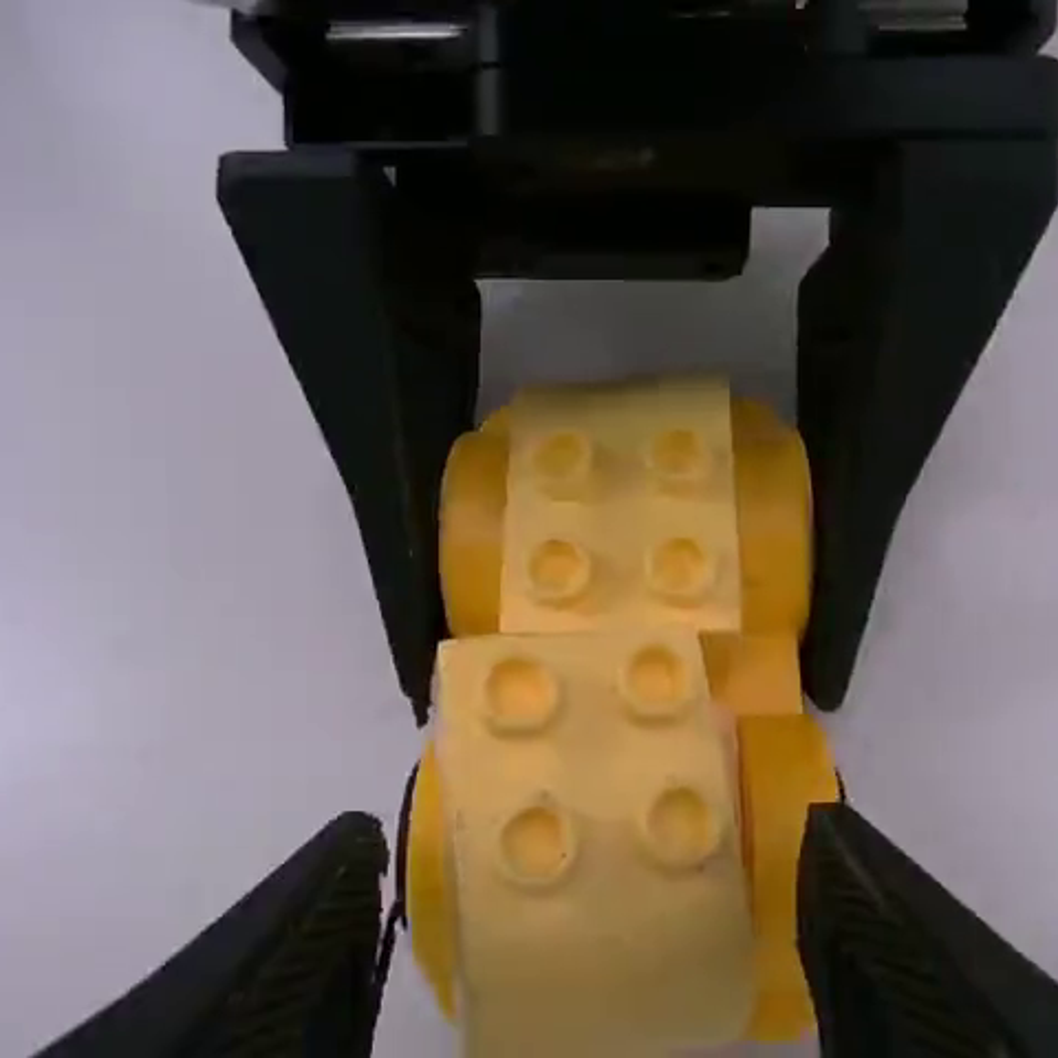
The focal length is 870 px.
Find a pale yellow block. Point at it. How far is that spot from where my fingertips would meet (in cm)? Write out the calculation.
Where the fingertips would meet: at (597, 856), depth: about 9.5 cm
Pale yellow block: at (585, 754), depth: about 10.1 cm
Forward = object depth - fingertip depth = 10.1 - 9.5 = 0.6 cm
Right of the fingertips: about -0.1 cm
Down from the fingertips: about -1.0 cm
Straight-line distance = sqrt(forward^2 + right^2 + down^2) = sqrt(0.6^2 + (-0.1)^2 + (-1.0)^2) = 1.2 cm
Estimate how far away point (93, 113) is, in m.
0.225
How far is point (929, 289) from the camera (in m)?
0.103
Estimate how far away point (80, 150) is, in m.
0.219
